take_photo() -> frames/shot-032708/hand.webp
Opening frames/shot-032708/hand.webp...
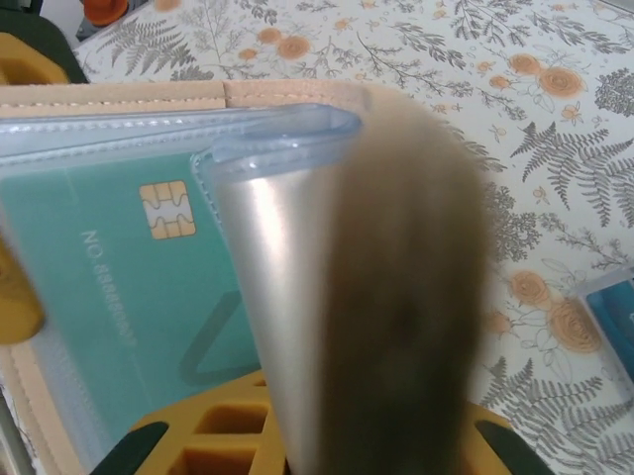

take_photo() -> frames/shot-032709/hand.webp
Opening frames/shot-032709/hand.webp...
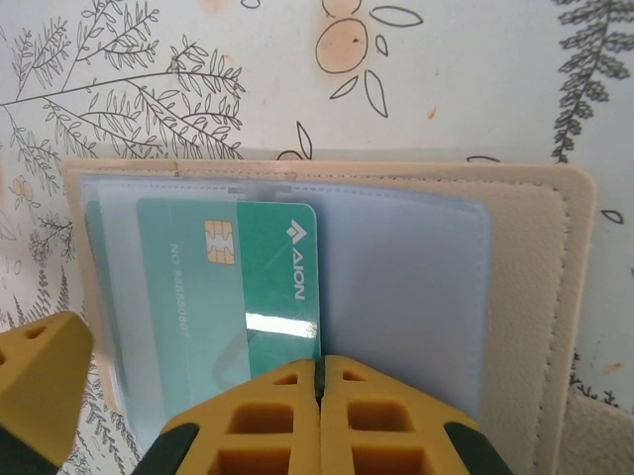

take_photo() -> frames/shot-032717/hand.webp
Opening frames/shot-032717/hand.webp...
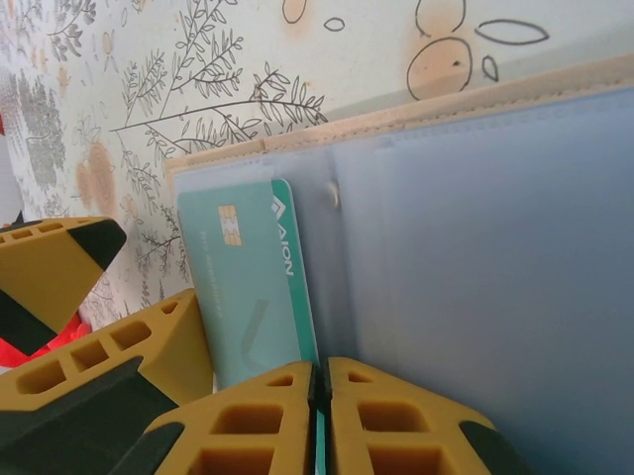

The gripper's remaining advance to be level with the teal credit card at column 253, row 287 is 0.020 meters.
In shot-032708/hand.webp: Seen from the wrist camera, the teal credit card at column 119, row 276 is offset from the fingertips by 0.046 meters left.
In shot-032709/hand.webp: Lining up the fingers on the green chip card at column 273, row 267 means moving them 0.012 meters left and 0.021 meters up.
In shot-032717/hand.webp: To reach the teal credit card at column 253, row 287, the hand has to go left.
